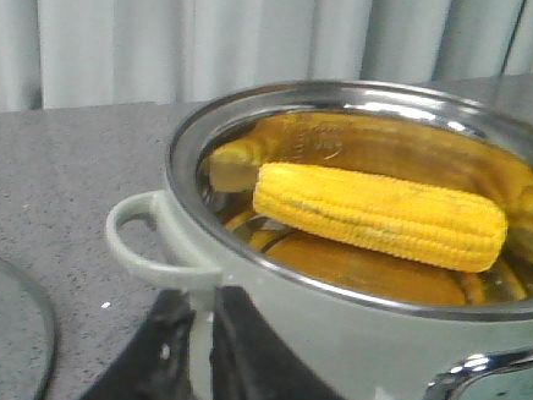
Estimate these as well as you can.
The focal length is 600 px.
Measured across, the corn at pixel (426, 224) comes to 4.7 centimetres.
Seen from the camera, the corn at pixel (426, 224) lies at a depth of 36.1 centimetres.
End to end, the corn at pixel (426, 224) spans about 15.0 centimetres.
